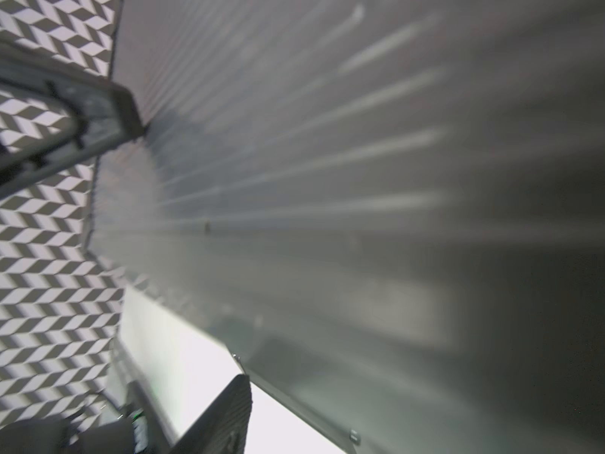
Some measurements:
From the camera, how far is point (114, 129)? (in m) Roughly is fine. Point (114, 129) sits 0.09 m from the camera.
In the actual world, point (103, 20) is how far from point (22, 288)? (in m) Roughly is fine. The vector from point (103, 20) to point (22, 288) has a length of 0.51 m.
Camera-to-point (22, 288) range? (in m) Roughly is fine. In this image, the depth of point (22, 288) is roughly 0.47 m.
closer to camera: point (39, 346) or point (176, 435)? Comparing point (39, 346) with point (176, 435), the nearer to the camera is point (176, 435).
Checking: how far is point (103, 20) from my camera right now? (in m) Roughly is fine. Point (103, 20) appears at a camera distance of 0.53 m.
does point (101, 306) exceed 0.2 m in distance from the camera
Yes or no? yes
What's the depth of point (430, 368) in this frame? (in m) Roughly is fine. The distance between the lens and point (430, 368) is 0.06 m.
